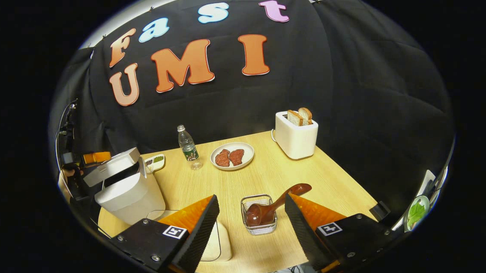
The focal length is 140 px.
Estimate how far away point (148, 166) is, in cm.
57.7
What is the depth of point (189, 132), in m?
0.790
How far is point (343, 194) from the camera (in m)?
0.315
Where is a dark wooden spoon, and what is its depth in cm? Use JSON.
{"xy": [259, 213], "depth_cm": 24.3}
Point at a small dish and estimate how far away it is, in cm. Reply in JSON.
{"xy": [235, 145], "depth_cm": 67.1}
